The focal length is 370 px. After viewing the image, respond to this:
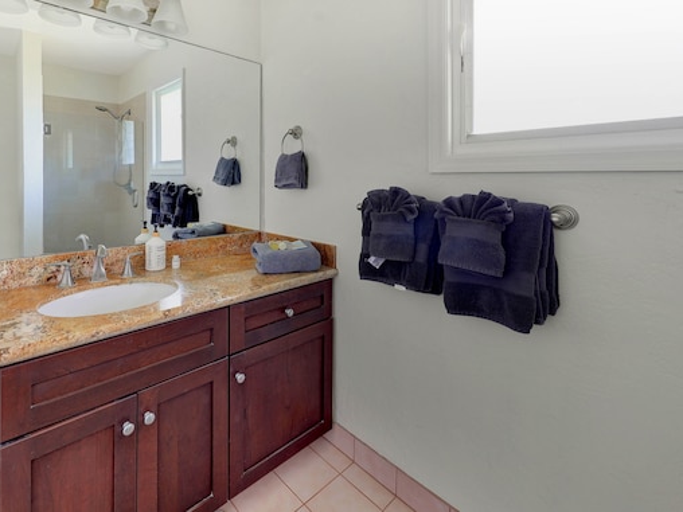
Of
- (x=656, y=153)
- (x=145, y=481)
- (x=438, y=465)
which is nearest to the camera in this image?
(x=656, y=153)

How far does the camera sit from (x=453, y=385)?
4.40 ft

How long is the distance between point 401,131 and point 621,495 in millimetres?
1274

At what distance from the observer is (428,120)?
51.9 inches

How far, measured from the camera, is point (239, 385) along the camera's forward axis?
1351mm

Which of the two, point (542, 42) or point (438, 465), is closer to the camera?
point (542, 42)

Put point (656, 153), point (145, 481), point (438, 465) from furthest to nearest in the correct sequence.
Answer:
point (438, 465) → point (145, 481) → point (656, 153)

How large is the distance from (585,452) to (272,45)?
2132 millimetres

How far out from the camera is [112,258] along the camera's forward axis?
1.53 m

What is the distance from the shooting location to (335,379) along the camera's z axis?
176 cm

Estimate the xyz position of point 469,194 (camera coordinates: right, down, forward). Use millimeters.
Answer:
(400, -195, 1190)

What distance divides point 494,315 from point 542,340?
0.19 meters

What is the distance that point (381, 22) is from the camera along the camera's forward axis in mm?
1430

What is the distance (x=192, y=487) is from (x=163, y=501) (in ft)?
0.33

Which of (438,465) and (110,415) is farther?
(438,465)

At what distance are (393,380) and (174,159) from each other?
4.83 ft

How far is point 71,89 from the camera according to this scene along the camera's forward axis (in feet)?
4.58

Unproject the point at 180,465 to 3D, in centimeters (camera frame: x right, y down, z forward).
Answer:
(-53, 69, 120)

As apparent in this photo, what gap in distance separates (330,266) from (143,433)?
0.96m

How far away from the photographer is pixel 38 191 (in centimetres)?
135

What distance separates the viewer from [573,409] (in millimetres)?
1090

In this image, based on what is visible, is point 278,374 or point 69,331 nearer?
point 69,331

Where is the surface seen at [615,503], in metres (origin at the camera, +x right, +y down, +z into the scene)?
(0.73, 0.66, 1.04)
